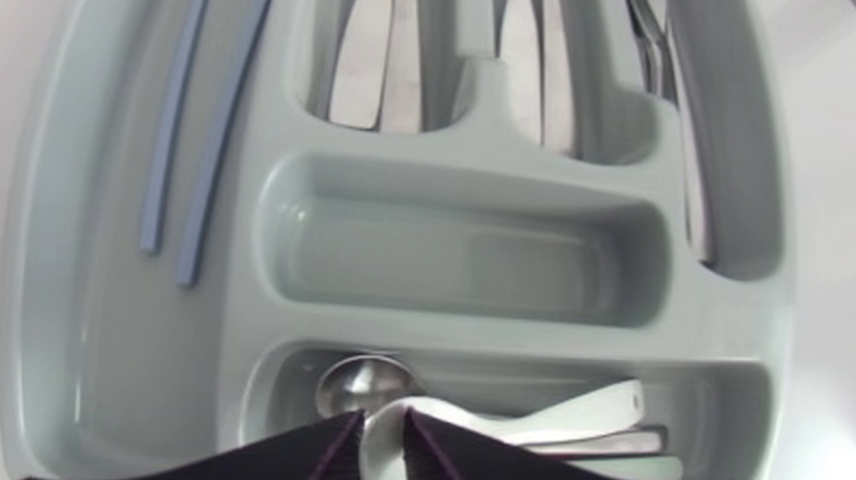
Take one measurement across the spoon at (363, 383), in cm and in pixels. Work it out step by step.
Actual size: about 2.8 cm
Endpoints: (316, 403), (404, 367)
Size in the image = sqrt((404 - 316)^2 + (403 - 367)^2) = 95 px
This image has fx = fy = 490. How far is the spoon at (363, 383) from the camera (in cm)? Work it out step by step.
Distance from the camera = focal length * actual size / size in the image = 490 * 2.8 / 95 = 14.4 cm
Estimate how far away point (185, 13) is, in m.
0.179
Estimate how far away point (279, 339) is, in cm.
12.8
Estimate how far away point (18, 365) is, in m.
0.123
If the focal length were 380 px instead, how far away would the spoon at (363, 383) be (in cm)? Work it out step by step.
Distance from the camera = focal length * actual size / size in the image = 380 * 2.8 / 95 = 11.2 cm
